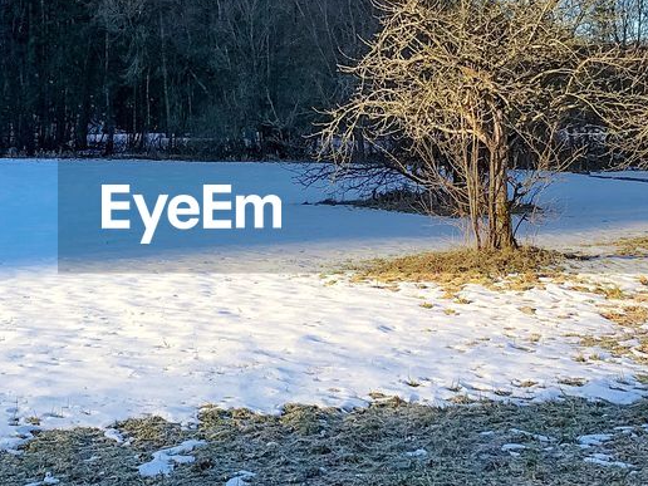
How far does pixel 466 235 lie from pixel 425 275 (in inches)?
66.4

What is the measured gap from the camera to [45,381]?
22.6 ft

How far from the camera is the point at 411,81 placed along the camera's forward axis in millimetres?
11951

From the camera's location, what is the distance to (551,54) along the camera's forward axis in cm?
1142

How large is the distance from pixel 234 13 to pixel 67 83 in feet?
30.3

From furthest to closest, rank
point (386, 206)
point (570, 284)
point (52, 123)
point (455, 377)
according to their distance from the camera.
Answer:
1. point (52, 123)
2. point (386, 206)
3. point (570, 284)
4. point (455, 377)

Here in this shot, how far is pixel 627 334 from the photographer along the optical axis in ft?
28.1

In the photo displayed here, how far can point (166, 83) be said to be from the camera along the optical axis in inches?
1534

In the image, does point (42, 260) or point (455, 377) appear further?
point (42, 260)

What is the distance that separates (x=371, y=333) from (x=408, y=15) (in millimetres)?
5155

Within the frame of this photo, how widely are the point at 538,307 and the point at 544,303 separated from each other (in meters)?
0.23

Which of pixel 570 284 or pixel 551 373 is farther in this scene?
pixel 570 284

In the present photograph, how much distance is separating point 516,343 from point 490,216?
15.2 feet

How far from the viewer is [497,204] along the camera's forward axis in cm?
1239

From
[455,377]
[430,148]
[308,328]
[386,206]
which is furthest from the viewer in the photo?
[386,206]

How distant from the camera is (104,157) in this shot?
36.2m

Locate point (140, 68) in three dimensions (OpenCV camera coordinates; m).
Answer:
(-7.80, -7.42, 38.53)

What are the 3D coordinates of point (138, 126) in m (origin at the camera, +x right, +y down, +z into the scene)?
(-8.63, -5.47, 42.43)

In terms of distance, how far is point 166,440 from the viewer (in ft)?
18.6

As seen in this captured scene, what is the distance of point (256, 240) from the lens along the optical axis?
1568 cm

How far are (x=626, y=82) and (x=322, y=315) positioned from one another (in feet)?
30.1

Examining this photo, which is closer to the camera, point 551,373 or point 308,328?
point 551,373

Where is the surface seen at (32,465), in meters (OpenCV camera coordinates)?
(-1.65, 1.25, 5.22)
